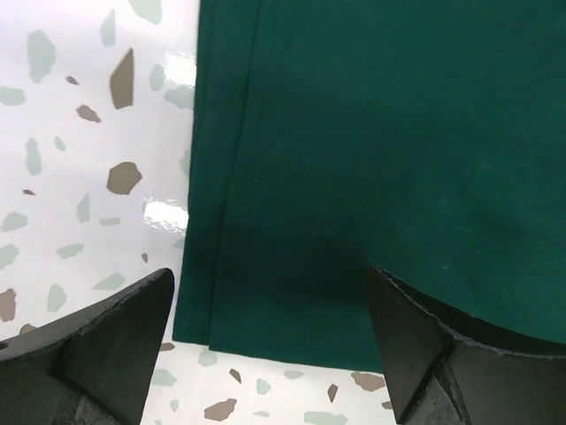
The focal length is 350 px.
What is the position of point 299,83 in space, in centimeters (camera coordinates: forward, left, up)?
(15.7, -0.5, 6.0)

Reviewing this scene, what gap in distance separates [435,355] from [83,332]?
0.278 ft

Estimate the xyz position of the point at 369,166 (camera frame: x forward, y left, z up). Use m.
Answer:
(0.166, -0.039, 0.023)

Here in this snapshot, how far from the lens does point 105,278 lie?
18.2 cm

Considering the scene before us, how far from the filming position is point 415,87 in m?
0.157

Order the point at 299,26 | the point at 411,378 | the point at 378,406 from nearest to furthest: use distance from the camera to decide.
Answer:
the point at 411,378 → the point at 299,26 → the point at 378,406

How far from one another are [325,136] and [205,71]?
0.205 ft

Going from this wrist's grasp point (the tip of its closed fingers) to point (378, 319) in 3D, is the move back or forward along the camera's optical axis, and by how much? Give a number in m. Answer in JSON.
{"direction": "back", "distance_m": 0.018}

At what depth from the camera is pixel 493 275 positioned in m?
0.179

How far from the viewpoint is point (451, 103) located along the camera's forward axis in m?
0.159

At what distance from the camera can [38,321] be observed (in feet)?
0.621

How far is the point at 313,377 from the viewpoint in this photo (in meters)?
0.197

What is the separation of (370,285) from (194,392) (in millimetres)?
131

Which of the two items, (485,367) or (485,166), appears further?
(485,166)

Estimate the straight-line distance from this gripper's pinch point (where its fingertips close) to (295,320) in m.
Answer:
0.051

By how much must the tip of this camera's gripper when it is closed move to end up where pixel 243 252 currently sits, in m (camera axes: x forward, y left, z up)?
(0.028, 0.015, 0.005)

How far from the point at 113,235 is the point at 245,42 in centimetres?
11.4

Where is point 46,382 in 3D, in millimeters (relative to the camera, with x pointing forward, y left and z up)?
(68, 49, -33)

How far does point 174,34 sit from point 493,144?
0.156m

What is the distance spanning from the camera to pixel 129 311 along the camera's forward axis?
0.345 feet

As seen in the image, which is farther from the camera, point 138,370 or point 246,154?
point 246,154

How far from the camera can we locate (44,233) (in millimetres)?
176

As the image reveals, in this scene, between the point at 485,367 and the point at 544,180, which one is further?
the point at 544,180

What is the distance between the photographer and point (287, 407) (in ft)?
0.665

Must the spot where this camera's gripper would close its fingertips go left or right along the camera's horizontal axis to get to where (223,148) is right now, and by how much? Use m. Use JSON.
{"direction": "left", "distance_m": 0.023}

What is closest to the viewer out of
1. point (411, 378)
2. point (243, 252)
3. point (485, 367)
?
point (485, 367)

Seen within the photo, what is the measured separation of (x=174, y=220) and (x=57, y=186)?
0.196ft
